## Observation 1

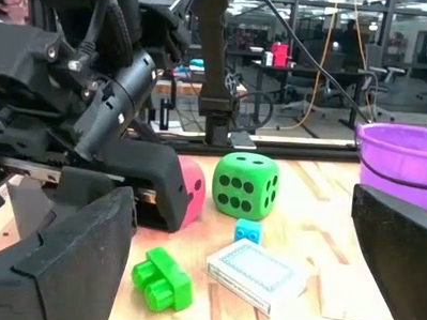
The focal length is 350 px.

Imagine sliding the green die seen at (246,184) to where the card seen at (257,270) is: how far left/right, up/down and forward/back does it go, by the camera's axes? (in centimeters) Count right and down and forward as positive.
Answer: +0.2, +7.7, -11.8
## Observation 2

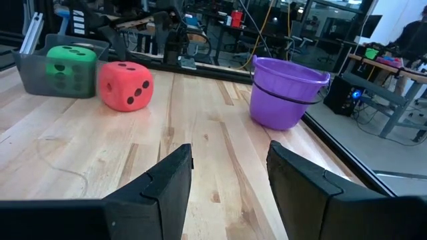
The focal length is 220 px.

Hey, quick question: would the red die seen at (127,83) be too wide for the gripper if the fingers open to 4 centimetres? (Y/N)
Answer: Y
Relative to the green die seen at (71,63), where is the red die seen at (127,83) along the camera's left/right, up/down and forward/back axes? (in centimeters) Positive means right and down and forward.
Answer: +10.1, +3.6, +1.0
